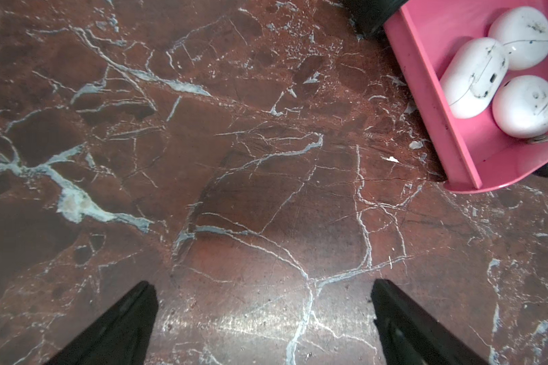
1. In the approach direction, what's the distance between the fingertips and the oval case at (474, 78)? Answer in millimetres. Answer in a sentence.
The forward distance from the fingertips along the gripper's pointing direction to the oval case is 120 millimetres.
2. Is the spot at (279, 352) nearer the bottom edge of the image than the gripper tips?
Yes.
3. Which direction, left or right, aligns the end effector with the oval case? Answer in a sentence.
Horizontally, the oval case is offset from the gripper to the right.
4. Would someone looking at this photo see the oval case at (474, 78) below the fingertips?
No.
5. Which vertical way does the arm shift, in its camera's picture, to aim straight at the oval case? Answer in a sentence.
In the wrist camera frame, the gripper points at the oval case by going up.
